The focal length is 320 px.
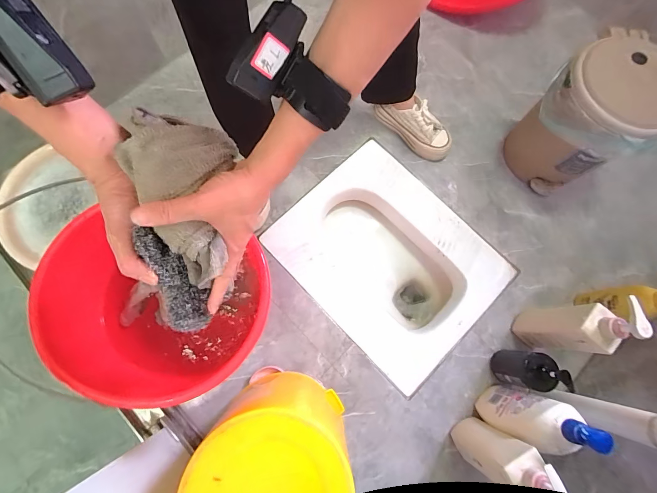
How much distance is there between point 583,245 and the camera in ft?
2.743

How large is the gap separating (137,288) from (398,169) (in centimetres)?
66.6

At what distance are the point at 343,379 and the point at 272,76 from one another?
0.669m

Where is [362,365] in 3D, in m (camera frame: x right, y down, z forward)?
(0.078, 0.278, 0.754)

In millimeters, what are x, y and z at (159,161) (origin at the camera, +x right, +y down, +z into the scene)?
(-137, -69, 263)

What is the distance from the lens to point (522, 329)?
752mm

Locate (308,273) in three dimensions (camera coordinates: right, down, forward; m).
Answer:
(-0.050, 0.068, 0.804)

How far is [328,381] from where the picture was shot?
74.4 centimetres

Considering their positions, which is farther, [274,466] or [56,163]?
[56,163]

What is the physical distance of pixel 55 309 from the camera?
474 mm

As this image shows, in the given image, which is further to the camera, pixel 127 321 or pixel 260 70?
pixel 127 321

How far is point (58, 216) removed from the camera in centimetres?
69.9

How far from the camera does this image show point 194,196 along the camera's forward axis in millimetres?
269

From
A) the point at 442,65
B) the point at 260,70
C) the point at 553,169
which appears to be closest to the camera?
the point at 260,70

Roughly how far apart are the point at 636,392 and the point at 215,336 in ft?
2.672

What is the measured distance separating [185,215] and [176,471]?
617mm

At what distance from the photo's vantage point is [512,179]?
0.901 meters

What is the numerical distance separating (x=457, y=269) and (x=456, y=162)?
306mm

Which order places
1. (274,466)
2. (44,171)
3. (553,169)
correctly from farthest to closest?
1. (553,169)
2. (44,171)
3. (274,466)

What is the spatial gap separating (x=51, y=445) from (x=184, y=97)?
927 millimetres

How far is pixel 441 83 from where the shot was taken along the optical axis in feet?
3.095

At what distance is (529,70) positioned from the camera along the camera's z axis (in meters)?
0.963
